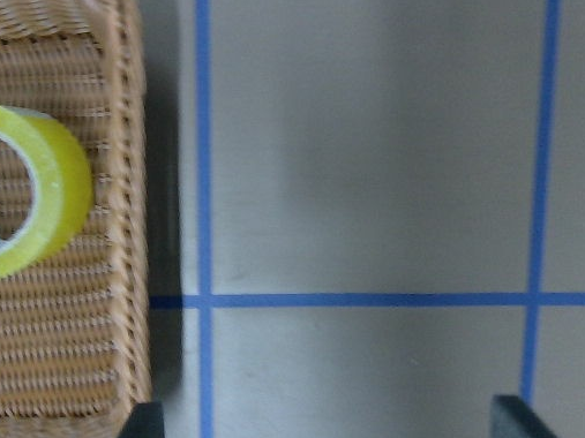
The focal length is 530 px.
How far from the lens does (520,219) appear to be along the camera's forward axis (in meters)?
0.381

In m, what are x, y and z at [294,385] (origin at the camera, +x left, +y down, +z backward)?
(-0.002, 0.124, -0.397)

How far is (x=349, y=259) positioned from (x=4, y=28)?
0.278m

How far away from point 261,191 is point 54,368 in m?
0.195

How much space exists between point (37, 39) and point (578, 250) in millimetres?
402

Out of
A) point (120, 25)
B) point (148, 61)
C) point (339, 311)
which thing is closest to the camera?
point (120, 25)

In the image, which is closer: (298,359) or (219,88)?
(219,88)

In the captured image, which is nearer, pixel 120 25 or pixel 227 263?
pixel 120 25

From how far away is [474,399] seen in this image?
399 millimetres

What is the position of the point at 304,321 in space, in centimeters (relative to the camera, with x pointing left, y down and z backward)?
(-0.8, 7.5, -39.0)

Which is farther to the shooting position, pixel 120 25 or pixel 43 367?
pixel 43 367

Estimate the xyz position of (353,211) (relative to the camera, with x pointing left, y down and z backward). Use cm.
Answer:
(-4.3, -0.5, -38.0)

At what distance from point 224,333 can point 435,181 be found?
18.7cm

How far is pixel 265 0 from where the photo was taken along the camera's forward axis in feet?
1.178

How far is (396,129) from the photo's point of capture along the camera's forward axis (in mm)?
372

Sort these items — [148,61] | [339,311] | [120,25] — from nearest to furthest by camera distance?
[120,25], [148,61], [339,311]

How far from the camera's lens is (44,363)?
14.89 inches

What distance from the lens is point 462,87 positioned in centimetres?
36.8

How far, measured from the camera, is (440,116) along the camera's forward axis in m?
0.371

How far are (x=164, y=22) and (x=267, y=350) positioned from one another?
24.3 cm

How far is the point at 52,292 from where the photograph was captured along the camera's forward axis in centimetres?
37.5

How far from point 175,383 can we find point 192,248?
0.339ft

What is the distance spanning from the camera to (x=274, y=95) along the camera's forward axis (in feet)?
1.207
